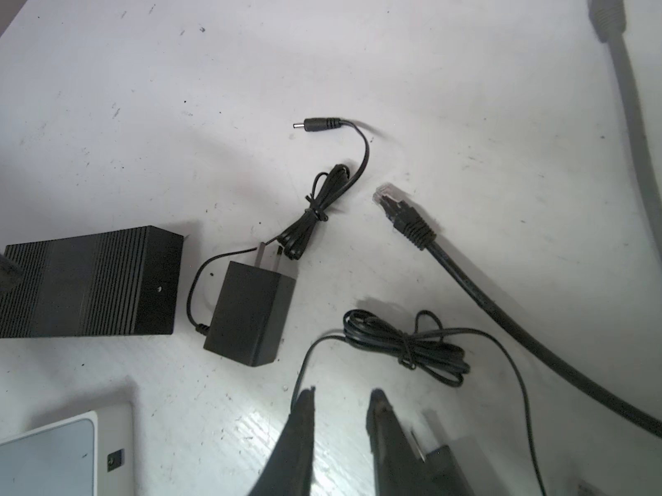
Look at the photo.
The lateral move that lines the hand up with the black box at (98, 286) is 16 centimeters left.
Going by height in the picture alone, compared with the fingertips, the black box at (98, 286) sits higher.
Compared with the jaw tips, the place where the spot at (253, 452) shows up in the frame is lower.
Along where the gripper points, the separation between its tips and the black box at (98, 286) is 9 centimeters.
